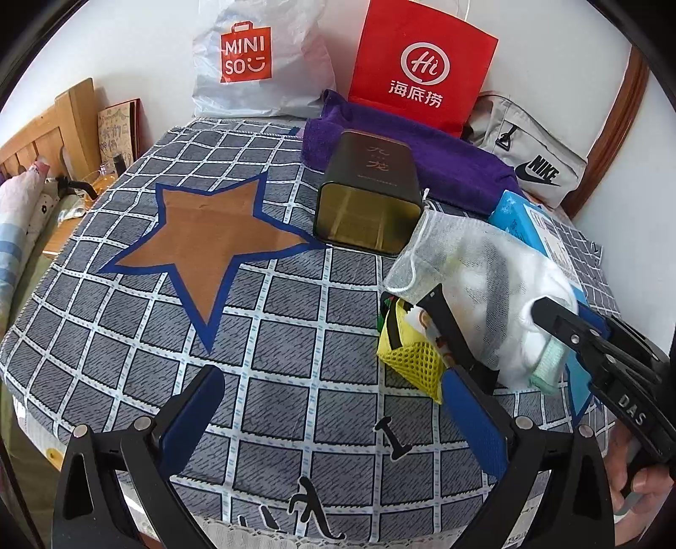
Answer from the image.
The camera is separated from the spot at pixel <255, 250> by 20.1 centimetres.
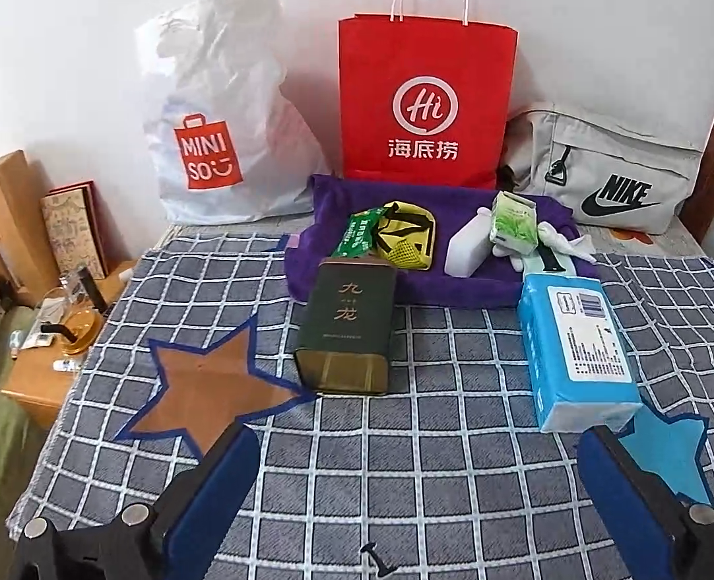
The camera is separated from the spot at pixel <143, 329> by 42.2 centimetres.
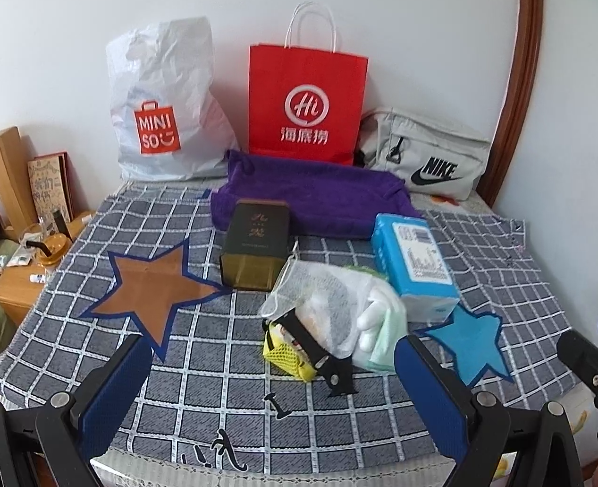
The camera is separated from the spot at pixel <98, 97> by 54.7 centimetres.
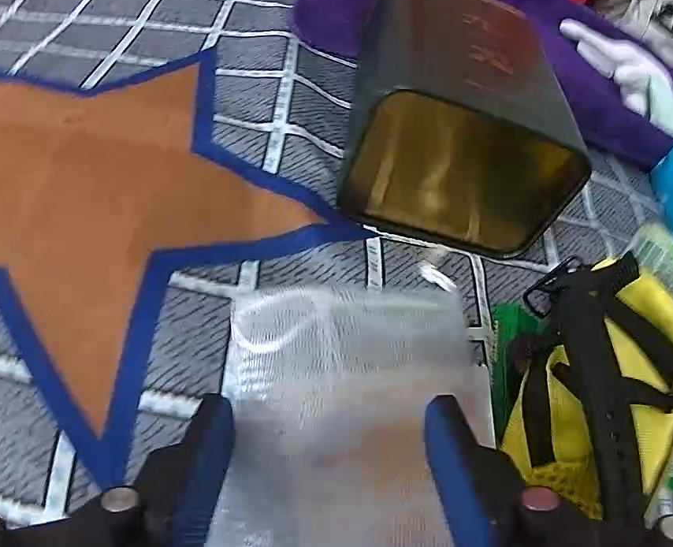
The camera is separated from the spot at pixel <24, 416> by 10.9 centimetres.
